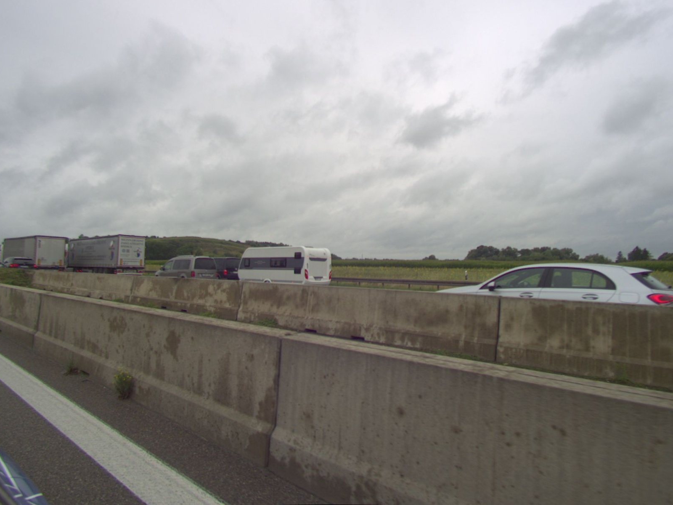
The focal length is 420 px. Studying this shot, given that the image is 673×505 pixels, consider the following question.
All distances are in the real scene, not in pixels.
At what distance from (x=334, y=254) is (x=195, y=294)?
44.7 feet

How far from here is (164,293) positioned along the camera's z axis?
12.3 meters

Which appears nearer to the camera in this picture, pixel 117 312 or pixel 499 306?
pixel 499 306

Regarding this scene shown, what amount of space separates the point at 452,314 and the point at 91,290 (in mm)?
14829

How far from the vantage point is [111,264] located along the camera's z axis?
38.8 m

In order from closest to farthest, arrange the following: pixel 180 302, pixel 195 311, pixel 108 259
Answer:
pixel 195 311 → pixel 180 302 → pixel 108 259

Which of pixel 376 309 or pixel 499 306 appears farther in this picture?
pixel 376 309

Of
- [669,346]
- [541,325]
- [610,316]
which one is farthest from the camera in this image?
[541,325]

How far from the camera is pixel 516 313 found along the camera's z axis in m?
5.73

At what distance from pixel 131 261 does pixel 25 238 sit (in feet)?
34.3

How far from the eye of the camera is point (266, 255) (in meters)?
25.1

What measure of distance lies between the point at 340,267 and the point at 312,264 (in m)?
2.27

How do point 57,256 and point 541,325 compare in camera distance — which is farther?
point 57,256

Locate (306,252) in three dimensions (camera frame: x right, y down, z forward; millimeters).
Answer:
(-1671, -15, 23024)

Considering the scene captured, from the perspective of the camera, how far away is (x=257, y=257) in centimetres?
2558

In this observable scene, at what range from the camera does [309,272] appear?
78.2ft

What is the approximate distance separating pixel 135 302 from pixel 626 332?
42.2 ft

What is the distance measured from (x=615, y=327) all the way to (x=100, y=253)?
146 feet

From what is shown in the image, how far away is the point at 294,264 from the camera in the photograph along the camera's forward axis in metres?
26.0

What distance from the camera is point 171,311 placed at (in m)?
11.6

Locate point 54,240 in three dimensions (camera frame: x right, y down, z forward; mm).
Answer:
(-27270, -1138, 40295)

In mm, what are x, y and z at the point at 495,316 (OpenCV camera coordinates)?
(2236, 875, 5921)

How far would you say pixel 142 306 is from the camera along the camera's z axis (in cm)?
1272
